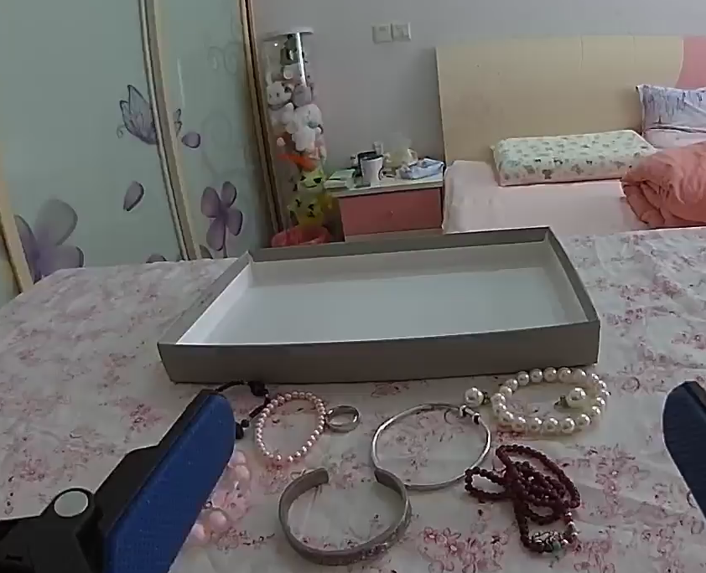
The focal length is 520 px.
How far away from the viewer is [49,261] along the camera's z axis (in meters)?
1.172

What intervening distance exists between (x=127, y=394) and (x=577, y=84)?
7.456 feet

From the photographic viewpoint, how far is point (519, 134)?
7.205 ft

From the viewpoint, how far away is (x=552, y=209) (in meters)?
1.586

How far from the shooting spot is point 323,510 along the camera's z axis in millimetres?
260

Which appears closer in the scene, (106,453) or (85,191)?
(106,453)

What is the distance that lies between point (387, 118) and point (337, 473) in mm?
2290

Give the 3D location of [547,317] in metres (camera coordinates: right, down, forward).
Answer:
(0.157, 0.027, 0.399)

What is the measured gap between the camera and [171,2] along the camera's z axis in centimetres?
164.0

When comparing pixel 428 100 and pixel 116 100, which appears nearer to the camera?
pixel 116 100

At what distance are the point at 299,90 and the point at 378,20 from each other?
507 mm

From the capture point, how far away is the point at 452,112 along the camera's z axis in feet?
7.299

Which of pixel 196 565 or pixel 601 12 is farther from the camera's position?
pixel 601 12

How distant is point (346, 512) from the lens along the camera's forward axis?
256 millimetres

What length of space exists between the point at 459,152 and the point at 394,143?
0.327 metres

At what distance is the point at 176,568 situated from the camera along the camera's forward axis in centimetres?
23.0

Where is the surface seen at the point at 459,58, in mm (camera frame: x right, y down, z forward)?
(453, -1028, 2137)

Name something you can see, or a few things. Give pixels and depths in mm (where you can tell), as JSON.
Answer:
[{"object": "pearl bracelet", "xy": [548, 399]}, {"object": "shallow grey tray", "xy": [368, 348], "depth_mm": 349}, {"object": "ring", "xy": [345, 417]}]
